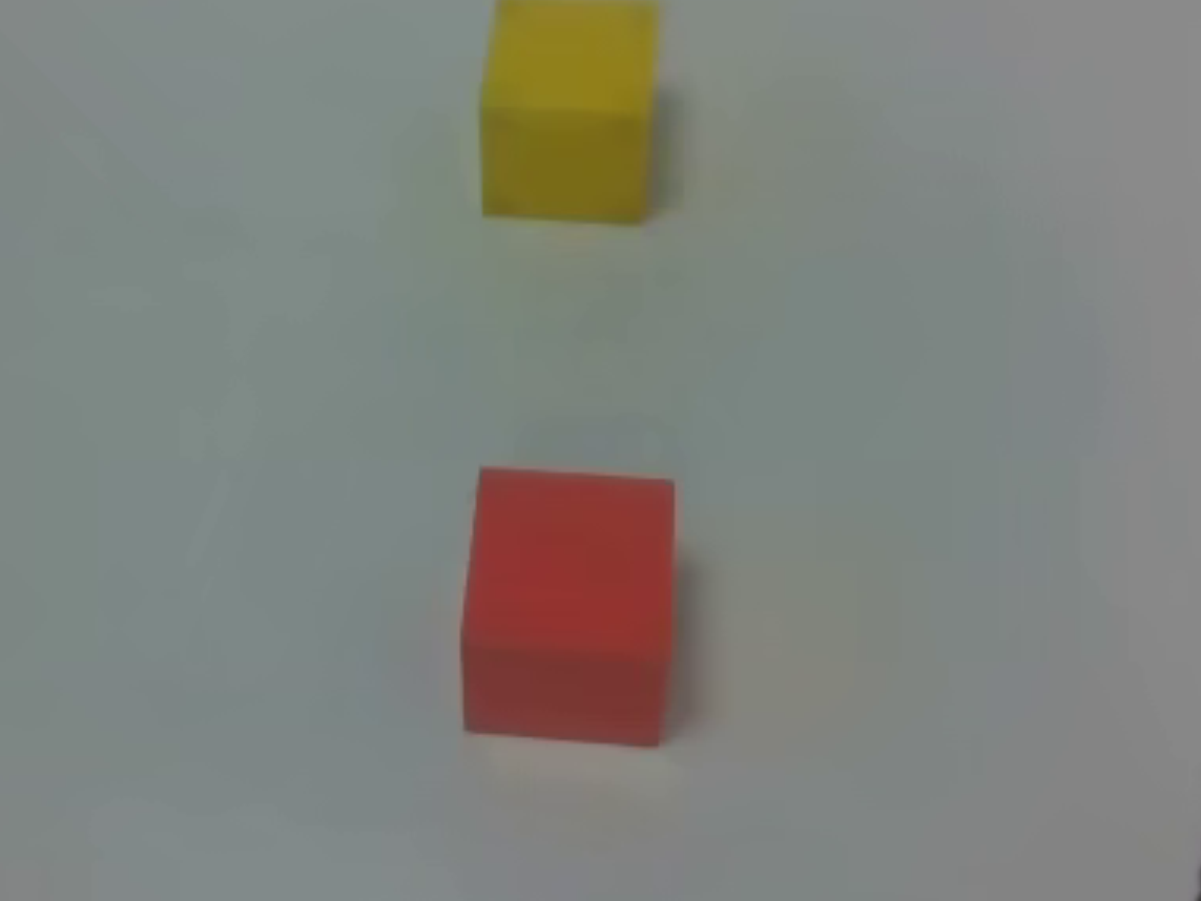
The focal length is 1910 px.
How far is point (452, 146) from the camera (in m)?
0.51
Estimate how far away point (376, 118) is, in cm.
51.2
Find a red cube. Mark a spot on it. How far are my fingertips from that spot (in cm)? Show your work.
Where the fingertips would meet: pixel (428, 890), depth ~ 12.0 cm
Red cube: pixel (565, 637), depth ~ 36.9 cm
Ahead = object depth - fingertip depth = 36.9 - 12.0 = 24.9 cm
Right of the fingertips ~ 3.2 cm
Down from the fingertips ~ 1.4 cm
Distance = sqrt(ahead**2 + right**2 + down**2) = sqrt(24.9**2 + 3.2**2 + 1.4**2) = 25.1 cm
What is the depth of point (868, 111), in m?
0.51
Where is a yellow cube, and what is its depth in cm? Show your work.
Pixel: (565, 96)
Opposite edges: (482, 101), (649, 111)
Size in pixels = sqrt((649 - 482)**2 + (111 - 101)**2) = 167 px
True size ~ 3.9 cm
Depth = focal length * true size / size in pixels = 1910 * 3.9 / 167 = 44.6 cm
